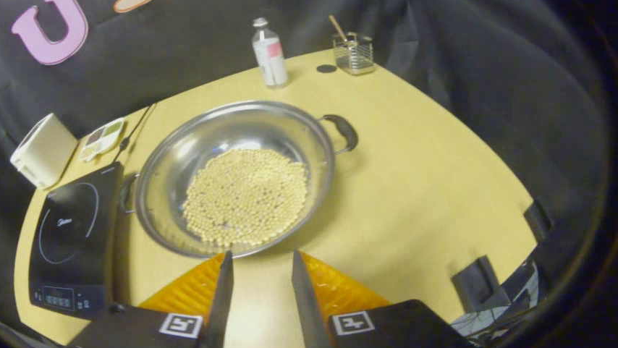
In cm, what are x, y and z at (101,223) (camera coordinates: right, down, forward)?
(-30.8, 9.5, 24.1)

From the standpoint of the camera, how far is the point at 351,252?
26.0 cm

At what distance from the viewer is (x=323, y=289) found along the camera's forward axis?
0.103 m

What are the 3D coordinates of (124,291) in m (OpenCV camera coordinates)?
(-0.255, 0.210, 0.217)

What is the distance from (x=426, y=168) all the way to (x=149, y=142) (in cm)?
55.9

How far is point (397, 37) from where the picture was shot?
0.674 meters

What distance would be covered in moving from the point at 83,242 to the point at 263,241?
0.955 feet

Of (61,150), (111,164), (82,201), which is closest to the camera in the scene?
(82,201)

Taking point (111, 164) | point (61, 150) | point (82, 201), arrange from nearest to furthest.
point (82, 201)
point (111, 164)
point (61, 150)

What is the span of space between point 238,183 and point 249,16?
51.6cm

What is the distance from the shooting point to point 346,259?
25.5cm

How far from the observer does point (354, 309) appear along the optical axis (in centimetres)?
8.6

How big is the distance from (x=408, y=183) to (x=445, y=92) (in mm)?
713

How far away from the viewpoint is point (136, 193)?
253 millimetres

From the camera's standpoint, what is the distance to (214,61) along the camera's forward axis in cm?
54.3

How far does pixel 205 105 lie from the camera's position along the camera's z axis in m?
0.503

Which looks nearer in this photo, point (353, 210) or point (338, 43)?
point (353, 210)

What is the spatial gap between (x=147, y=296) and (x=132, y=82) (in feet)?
2.062

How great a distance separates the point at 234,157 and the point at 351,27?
0.610 meters

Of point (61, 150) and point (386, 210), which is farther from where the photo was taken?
point (61, 150)

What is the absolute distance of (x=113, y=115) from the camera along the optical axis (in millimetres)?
508

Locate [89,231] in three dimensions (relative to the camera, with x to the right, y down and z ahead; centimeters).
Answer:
(-33.3, 11.4, 22.9)
